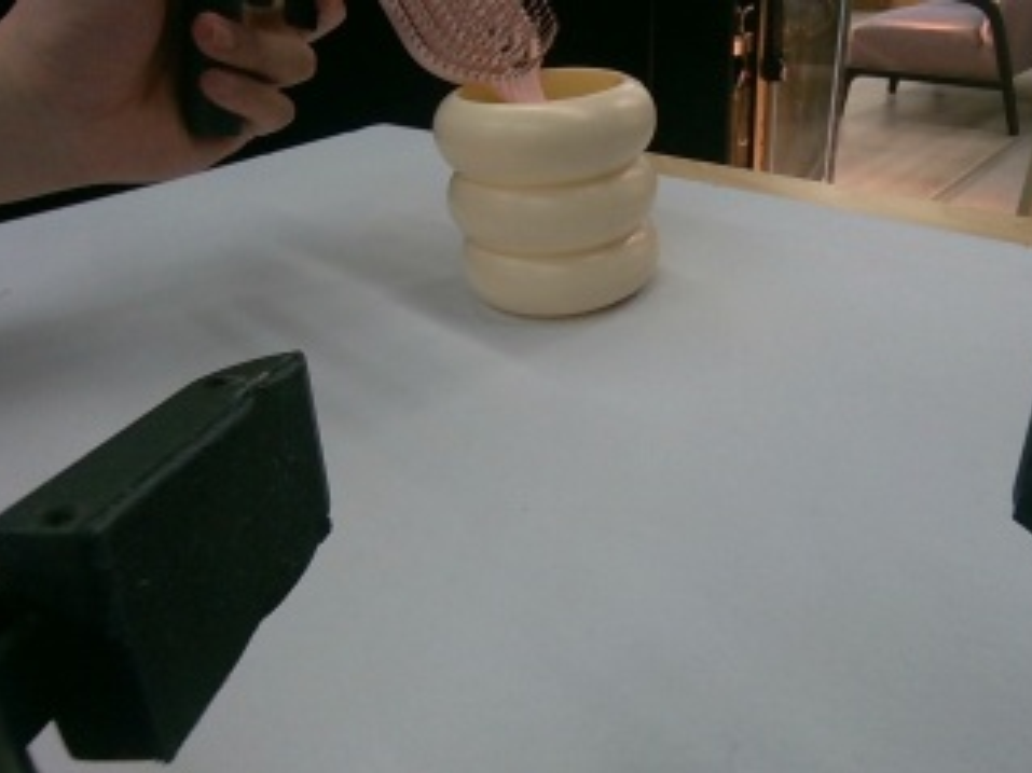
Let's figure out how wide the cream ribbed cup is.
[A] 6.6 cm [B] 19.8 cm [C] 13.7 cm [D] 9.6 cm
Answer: D
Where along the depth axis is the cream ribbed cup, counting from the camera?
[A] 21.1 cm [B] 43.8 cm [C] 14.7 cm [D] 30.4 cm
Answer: D
